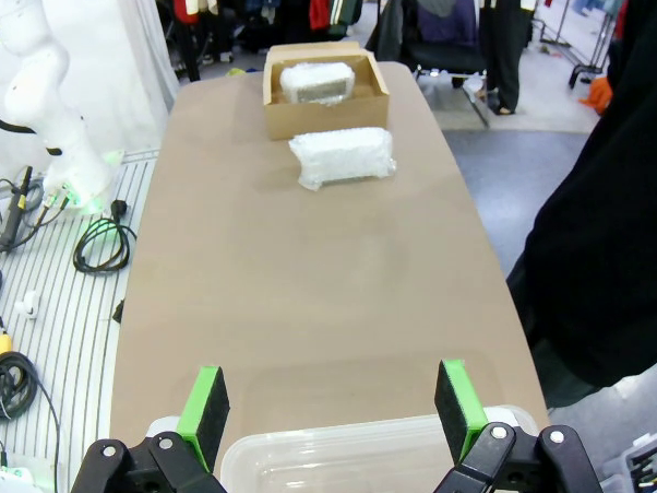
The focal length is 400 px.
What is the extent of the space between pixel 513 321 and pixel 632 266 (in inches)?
7.84

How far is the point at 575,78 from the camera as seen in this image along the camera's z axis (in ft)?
8.453

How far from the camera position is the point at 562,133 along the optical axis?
91.00 inches

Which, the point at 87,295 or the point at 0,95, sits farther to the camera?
the point at 0,95

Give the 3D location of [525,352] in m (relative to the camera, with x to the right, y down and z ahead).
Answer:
(0.280, 0.148, 0.504)

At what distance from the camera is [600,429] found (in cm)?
121.3

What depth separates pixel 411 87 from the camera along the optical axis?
90.4cm

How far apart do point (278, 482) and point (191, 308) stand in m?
0.279

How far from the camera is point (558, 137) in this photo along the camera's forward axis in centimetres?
228.6

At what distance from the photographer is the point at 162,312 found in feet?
1.840

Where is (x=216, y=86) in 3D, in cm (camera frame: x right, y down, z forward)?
(-28.2, -40.6, 93.1)

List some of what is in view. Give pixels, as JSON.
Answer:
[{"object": "clear tub", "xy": [336, 464]}]

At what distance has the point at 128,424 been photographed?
0.456 meters

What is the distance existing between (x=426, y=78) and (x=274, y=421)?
269.3 cm

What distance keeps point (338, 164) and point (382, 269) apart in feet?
0.657

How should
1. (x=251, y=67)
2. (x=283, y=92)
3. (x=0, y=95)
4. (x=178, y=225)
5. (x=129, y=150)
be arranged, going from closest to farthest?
(x=178, y=225), (x=283, y=92), (x=0, y=95), (x=129, y=150), (x=251, y=67)

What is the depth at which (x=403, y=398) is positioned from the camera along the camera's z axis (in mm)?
478

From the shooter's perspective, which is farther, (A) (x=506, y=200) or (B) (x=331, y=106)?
(A) (x=506, y=200)
